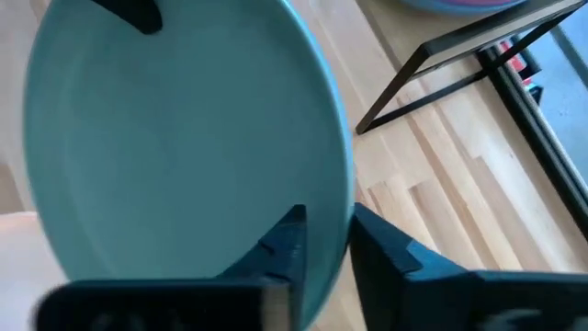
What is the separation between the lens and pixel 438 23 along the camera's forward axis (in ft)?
0.771

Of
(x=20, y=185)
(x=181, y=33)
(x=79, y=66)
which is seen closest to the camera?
(x=181, y=33)

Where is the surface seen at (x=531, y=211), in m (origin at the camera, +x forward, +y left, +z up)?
(0.382, -0.301, -0.058)

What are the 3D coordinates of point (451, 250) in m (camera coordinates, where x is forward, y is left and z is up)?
(0.363, -0.187, -0.103)

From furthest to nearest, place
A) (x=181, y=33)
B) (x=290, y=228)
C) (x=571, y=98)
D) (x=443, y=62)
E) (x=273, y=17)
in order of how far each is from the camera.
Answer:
(x=571, y=98), (x=443, y=62), (x=181, y=33), (x=273, y=17), (x=290, y=228)

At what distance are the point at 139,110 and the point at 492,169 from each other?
412 millimetres

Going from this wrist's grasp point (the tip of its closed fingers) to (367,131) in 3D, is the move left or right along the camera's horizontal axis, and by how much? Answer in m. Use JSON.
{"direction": "right", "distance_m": 0.076}

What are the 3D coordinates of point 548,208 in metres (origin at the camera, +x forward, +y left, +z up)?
(0.385, -0.326, -0.055)

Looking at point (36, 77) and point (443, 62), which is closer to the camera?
point (36, 77)

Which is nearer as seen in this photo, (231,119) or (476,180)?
(231,119)

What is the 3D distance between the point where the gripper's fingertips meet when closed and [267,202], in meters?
0.029

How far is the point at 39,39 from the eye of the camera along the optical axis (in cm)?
14.3

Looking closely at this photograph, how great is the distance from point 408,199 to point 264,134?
293mm

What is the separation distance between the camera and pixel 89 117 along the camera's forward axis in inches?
6.23

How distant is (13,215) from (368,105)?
1.389ft

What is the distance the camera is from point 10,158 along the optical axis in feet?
1.085

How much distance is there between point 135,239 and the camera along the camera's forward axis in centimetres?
15.9

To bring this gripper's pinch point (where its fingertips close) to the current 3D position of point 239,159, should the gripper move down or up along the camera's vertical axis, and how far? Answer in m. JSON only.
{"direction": "up", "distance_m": 0.022}

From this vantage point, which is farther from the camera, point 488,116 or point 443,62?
point 488,116

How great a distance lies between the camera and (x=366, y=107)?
15.22 inches

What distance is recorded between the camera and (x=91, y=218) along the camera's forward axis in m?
0.163

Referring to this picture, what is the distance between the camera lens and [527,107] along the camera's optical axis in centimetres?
39.1

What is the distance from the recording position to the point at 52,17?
5.49 inches

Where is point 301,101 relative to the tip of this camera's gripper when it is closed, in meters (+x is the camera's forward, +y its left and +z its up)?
(0.000, 0.010, 0.042)

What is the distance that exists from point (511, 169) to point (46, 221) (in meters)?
0.478

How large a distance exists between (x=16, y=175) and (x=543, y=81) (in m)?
1.909

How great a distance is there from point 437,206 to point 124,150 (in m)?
0.346
